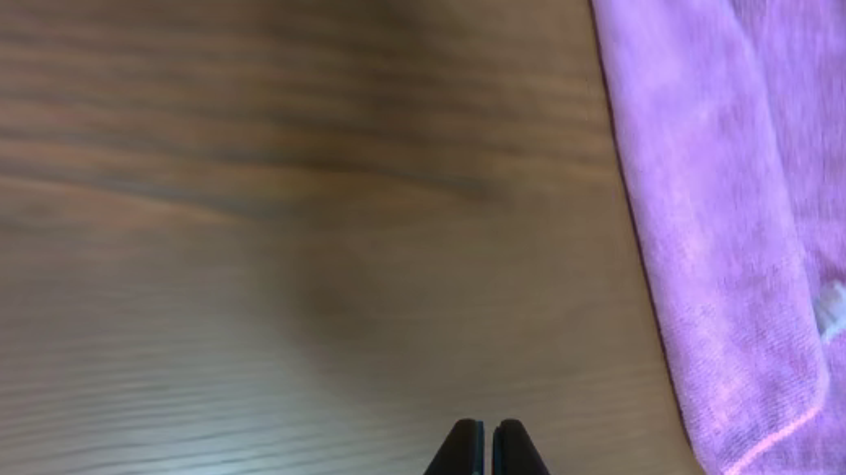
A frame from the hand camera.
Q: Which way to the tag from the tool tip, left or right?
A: right
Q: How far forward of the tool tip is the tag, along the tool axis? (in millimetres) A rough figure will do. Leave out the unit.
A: 162
